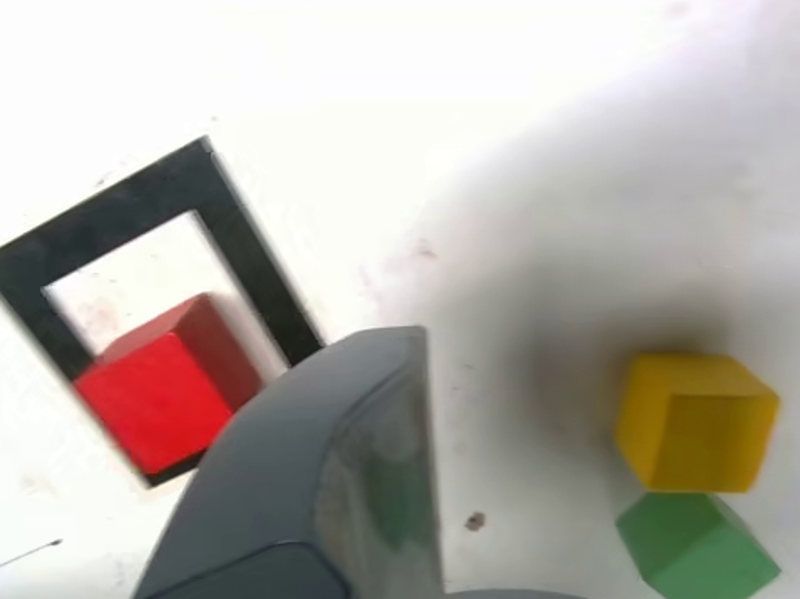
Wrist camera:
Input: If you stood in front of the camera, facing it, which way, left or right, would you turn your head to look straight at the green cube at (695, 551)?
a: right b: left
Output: b: left
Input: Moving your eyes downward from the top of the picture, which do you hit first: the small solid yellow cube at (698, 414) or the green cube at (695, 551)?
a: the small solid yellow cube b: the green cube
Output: a: the small solid yellow cube
